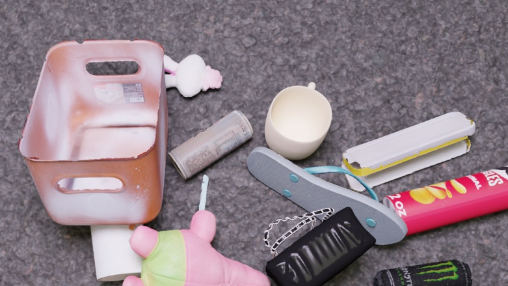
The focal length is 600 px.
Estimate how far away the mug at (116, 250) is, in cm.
93.0
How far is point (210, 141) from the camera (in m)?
0.94
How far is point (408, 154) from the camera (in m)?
0.92
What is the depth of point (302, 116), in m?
0.90
